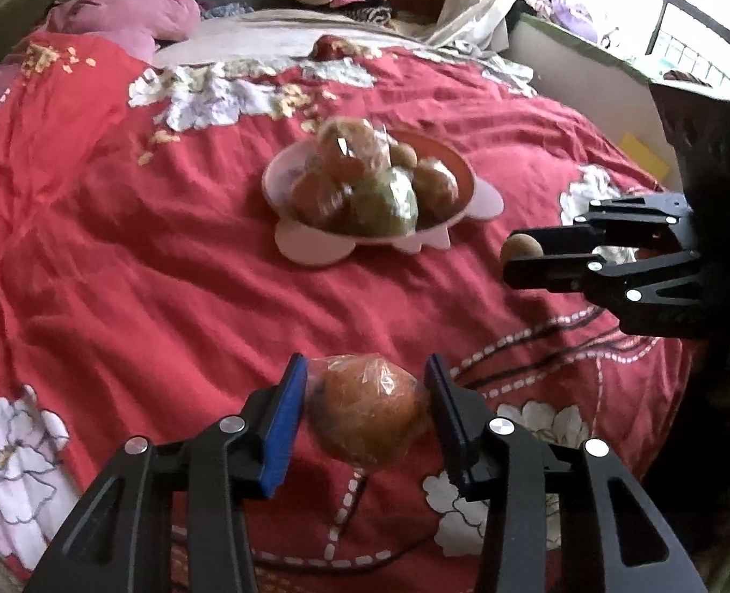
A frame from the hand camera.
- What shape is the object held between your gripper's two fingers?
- It is roughly round, like a ball.
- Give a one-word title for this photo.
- Grasping
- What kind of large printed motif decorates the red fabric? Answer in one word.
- Flowers
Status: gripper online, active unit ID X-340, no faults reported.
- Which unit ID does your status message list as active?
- The active unit ID is X-340.
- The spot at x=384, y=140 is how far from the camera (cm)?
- 18.1 centimetres.
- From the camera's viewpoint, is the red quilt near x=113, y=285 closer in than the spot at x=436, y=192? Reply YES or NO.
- YES.
